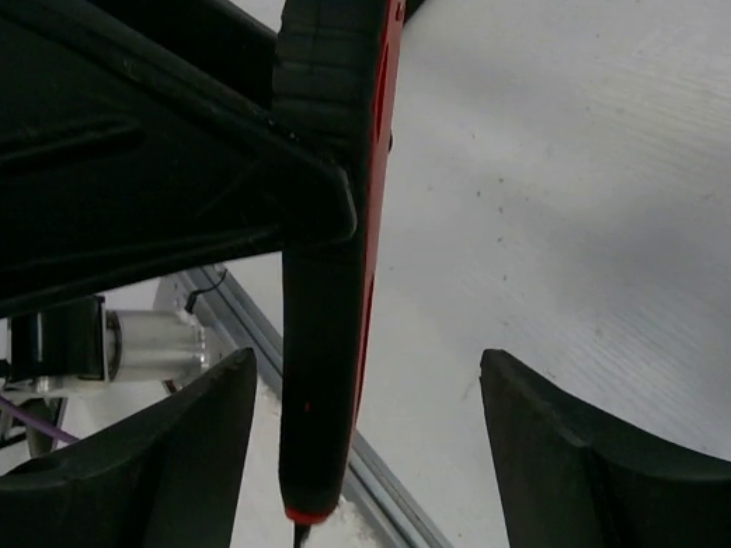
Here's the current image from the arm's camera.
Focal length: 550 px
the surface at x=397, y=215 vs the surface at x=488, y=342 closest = the surface at x=488, y=342
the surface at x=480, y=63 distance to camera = 0.31 meters
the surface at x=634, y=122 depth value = 0.24 meters
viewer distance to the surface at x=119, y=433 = 0.09 meters
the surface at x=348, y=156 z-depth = 0.09 meters
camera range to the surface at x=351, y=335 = 0.11 meters
